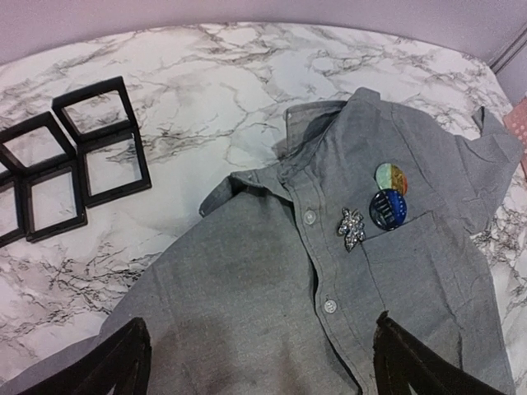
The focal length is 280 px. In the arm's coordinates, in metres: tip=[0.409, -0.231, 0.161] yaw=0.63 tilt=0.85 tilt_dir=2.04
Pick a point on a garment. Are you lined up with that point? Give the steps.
Garment: at (257, 304)
Where the gripper would land if lowered vertically: (234, 320)
Offset right in the image ≈ 0.019 m
Offset up in the image ≈ 0.012 m
Image right, in the arm's axes = (cos(yaw), sin(yaw)) = (cos(0.63), sin(0.63)) = (0.808, 0.589)
Image up, in the arm's axes = (-sin(yaw), cos(yaw)) = (-0.589, 0.808)
Move = offset right · image right + offset up · image up = 0.019 · (0.808, 0.589) + 0.012 · (-0.589, 0.808) = (0.008, 0.021) m
New position = tip + move = (0.409, -0.231) + (0.008, 0.021) = (0.417, -0.210) m
Length of the move = √(0.008² + 0.021²) = 0.022 m
Lined up (within 0.02 m)? 0.022 ≥ 0.02, so no
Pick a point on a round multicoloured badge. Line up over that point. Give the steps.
Round multicoloured badge: at (390, 177)
Where the gripper would land if lowered vertically: (234, 320)
Offset right in the image ≈ 0.171 m
Offset up in the image ≈ 0.145 m
Image right, in the arm's axes = (cos(yaw), sin(yaw)) = (cos(0.63), sin(0.63)) = (0.808, 0.589)
Image up, in the arm's axes = (-sin(yaw), cos(yaw)) = (-0.589, 0.808)
Move = offset right · image right + offset up · image up = 0.171 · (0.808, 0.589) + 0.145 · (-0.589, 0.808) = (0.053, 0.218) m
New position = tip + move = (0.409, -0.231) + (0.053, 0.218) = (0.462, -0.013) m
Length of the move = √(0.053² + 0.218²) = 0.224 m
Lined up to begin with (within 0.02 m)? 0.224 ≥ 0.02, so no
